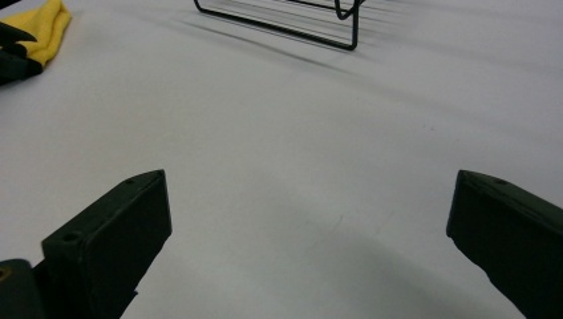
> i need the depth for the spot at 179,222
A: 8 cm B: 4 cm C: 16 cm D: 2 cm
C
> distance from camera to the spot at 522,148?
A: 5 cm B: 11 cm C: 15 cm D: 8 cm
C
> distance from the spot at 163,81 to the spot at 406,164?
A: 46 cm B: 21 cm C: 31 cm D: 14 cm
B
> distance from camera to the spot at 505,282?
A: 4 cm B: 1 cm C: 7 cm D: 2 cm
C
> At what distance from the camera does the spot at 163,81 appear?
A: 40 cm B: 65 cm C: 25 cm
C
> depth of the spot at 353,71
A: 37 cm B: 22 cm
B
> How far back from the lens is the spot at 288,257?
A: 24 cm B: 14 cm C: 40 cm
B
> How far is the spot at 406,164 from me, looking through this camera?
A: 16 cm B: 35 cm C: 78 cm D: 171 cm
A
